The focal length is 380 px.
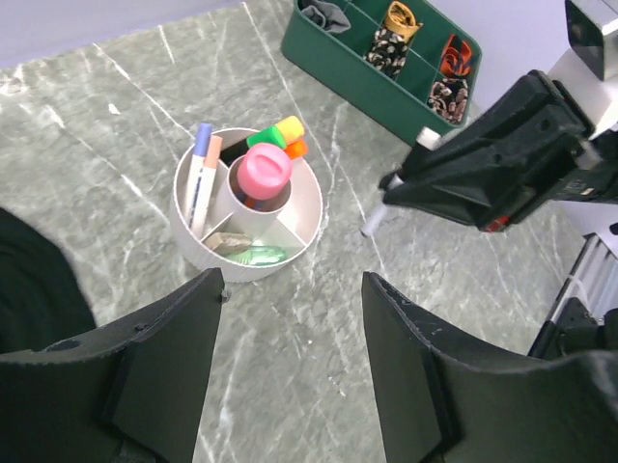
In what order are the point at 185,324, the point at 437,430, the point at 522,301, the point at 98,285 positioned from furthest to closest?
the point at 522,301, the point at 98,285, the point at 185,324, the point at 437,430

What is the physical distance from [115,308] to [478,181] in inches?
13.67

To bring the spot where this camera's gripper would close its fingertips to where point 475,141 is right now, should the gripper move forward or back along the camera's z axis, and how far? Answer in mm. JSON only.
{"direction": "forward", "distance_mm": 108}

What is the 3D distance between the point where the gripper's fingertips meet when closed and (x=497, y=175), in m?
0.179

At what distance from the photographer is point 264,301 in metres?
0.437

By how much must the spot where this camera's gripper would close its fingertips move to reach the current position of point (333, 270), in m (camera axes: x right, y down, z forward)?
(0.039, 0.030, 0.339)

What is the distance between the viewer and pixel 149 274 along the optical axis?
1.299 ft

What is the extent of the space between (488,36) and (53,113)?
71.8cm

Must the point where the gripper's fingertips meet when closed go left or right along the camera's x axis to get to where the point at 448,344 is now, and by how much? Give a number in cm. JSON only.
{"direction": "right", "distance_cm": 3.5}

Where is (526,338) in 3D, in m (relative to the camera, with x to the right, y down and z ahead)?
(0.344, 0.164, 0.589)

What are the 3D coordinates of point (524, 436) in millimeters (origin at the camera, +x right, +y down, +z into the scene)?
(26, 24, 44)

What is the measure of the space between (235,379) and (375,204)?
0.307 meters

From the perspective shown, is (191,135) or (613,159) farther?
(191,135)

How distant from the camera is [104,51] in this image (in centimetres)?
46.1

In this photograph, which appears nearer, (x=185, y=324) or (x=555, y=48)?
(x=185, y=324)

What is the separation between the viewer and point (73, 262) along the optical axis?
371 millimetres

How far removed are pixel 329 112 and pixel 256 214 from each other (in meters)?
0.304

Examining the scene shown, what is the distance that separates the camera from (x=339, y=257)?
499 mm

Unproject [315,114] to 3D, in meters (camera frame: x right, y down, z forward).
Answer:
(0.011, -0.179, 0.565)

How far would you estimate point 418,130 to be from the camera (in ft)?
1.932

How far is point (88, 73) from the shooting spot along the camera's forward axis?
44.3 cm

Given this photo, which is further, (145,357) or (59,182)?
(59,182)

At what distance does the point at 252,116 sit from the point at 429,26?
15.21 inches

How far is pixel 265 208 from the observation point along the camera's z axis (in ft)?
1.141

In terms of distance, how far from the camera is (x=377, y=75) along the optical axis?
534 millimetres

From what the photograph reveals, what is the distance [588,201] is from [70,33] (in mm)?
548

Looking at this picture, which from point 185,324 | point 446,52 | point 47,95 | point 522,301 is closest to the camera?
point 185,324
